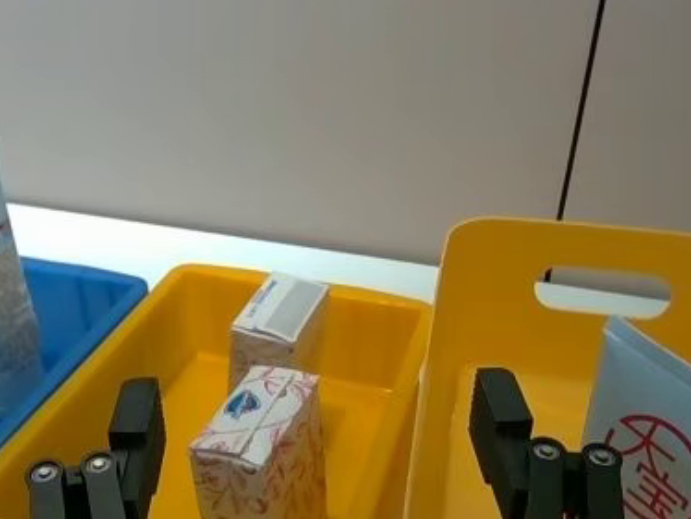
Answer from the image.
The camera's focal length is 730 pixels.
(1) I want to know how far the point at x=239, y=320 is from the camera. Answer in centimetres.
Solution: 34.1 centimeters
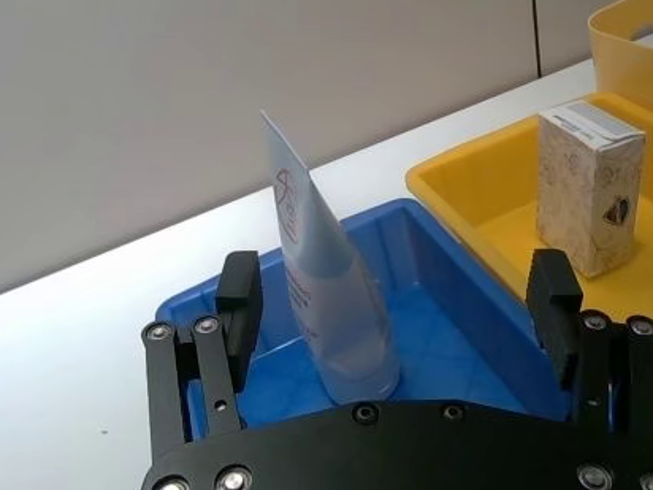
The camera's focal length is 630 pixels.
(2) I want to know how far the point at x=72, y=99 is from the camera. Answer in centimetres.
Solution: 45.8 centimeters
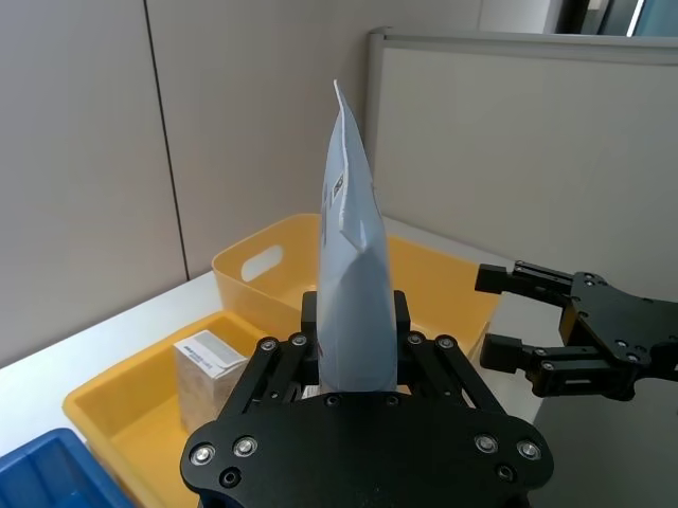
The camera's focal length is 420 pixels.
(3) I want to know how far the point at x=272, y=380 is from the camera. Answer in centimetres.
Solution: 14.0 centimeters
